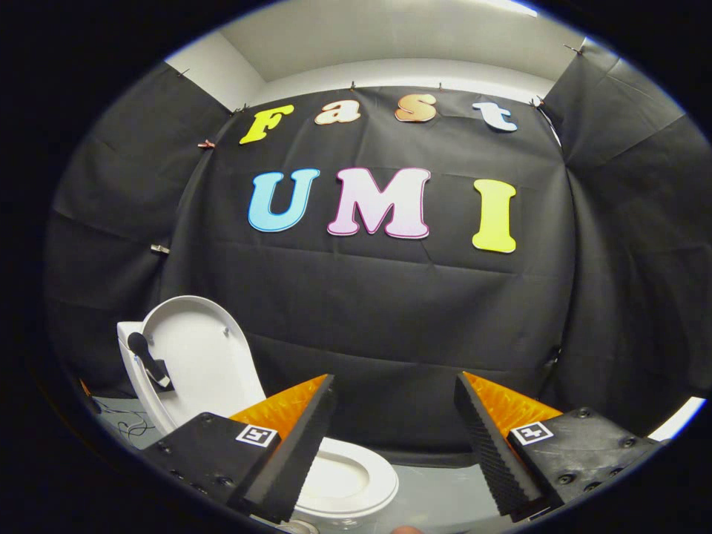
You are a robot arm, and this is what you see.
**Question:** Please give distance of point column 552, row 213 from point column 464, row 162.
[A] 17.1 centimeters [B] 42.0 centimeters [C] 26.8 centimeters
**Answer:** [B]

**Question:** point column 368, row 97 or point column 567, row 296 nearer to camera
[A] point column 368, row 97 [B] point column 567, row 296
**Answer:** [B]

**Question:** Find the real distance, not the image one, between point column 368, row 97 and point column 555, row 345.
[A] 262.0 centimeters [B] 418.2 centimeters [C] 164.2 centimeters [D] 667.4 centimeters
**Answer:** [C]

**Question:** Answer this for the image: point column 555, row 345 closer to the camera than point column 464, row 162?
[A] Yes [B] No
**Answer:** [A]

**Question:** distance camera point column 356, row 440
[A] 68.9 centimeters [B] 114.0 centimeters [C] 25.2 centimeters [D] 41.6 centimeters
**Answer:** [A]

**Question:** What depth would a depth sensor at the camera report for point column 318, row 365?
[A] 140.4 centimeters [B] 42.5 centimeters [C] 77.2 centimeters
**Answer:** [C]

